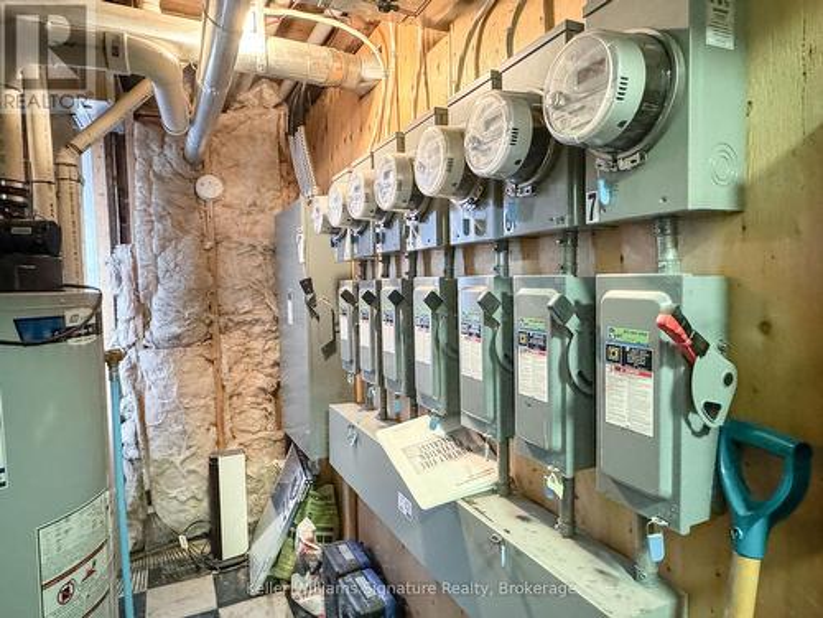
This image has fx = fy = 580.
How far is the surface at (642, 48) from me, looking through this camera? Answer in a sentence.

The estimated depth of the surface at (642, 48) from the camera is 72.4 centimeters.

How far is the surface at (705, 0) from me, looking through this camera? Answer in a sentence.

The estimated depth of the surface at (705, 0) from the camera is 70.3 centimeters.

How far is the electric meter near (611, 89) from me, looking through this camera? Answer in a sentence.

The estimated depth of the electric meter near (611, 89) from the camera is 71.1 centimeters.

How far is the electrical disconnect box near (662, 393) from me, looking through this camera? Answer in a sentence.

The estimated depth of the electrical disconnect box near (662, 393) from the camera is 71.5 centimeters.

